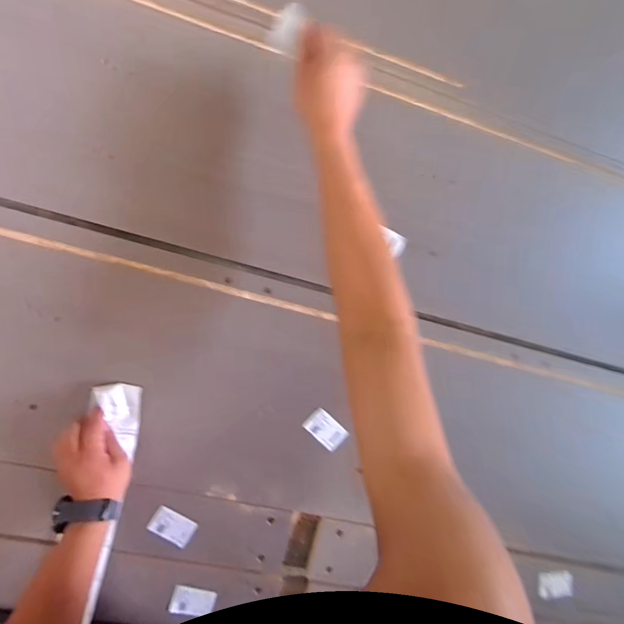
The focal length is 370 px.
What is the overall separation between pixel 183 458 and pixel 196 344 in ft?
0.62

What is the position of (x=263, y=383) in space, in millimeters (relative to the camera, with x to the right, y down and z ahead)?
(-88, 129, 663)

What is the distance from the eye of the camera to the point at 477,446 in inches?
46.08

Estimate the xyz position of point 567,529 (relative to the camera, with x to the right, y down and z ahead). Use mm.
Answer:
(689, 588, 994)

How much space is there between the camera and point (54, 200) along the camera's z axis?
52.3cm

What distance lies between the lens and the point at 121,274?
0.56m

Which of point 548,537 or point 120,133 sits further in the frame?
point 548,537

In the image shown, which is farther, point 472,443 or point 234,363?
point 472,443

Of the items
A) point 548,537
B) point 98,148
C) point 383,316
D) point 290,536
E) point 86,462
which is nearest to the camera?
point 383,316

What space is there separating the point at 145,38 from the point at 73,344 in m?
0.43

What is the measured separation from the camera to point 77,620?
16.39 inches

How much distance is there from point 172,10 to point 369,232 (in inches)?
16.67

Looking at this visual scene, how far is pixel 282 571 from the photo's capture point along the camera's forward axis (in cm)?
58.4

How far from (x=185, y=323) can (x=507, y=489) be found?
107.4 centimetres

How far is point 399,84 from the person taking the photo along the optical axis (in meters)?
0.56

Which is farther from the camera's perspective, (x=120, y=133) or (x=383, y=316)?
(x=120, y=133)

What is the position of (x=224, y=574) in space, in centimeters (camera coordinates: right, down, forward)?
(-13.6, 40.8, 57.2)

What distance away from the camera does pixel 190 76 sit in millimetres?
533

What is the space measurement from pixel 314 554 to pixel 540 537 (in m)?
0.84

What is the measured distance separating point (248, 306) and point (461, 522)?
0.47 m

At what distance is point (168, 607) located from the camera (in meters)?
0.55

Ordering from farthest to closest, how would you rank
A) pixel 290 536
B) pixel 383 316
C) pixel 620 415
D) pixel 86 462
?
pixel 620 415
pixel 290 536
pixel 86 462
pixel 383 316

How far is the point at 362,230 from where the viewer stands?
393 millimetres
